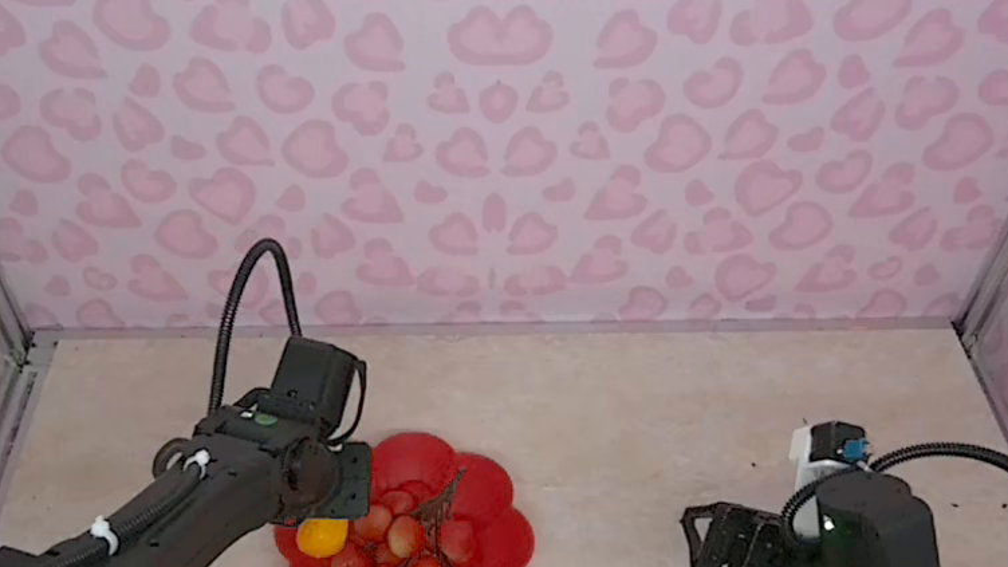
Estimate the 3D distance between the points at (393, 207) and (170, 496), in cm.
61.2
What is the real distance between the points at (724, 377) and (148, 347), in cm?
69.9
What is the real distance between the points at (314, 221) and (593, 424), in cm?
39.4
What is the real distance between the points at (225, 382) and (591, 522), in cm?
45.6
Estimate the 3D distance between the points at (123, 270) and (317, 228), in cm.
24.3
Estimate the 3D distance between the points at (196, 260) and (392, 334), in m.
0.249
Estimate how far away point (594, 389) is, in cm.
118.2
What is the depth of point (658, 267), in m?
1.203
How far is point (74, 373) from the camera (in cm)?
120.4
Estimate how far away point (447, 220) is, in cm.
115.3
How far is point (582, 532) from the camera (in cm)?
105.0
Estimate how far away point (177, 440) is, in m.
0.664
